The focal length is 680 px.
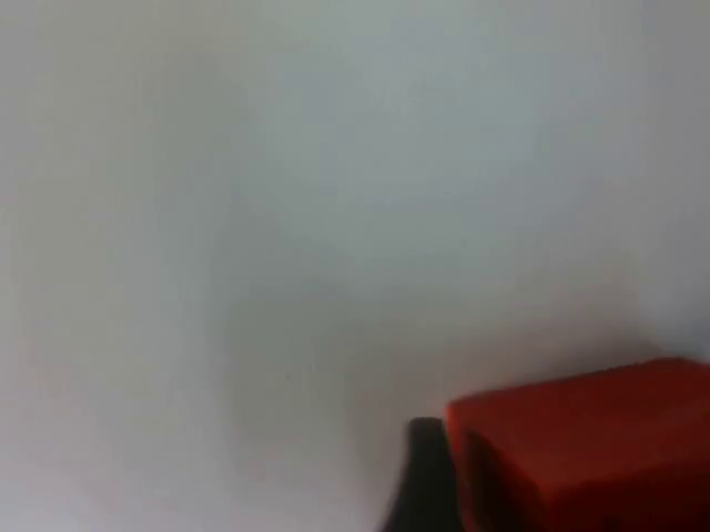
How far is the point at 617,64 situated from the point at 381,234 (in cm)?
5.8

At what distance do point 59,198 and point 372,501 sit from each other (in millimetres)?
79

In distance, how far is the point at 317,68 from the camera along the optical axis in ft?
0.416

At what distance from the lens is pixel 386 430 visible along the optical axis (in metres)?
0.130

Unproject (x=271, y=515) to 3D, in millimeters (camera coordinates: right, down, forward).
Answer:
(-16, 44, 127)

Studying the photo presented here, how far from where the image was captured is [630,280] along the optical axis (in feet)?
0.450

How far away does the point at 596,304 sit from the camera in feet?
0.447

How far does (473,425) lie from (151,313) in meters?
0.062

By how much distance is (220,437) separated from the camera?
0.412 feet

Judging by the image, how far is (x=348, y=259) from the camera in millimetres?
128

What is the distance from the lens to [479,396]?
0.133 m

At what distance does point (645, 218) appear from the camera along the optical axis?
137 mm

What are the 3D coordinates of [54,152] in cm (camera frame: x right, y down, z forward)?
(-5.3, -2.2, 12.0)

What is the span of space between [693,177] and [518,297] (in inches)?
1.73

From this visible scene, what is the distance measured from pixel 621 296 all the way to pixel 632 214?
1.7 cm

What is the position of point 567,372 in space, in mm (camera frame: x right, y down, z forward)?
(41, 19, 136)

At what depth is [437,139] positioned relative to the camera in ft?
0.428
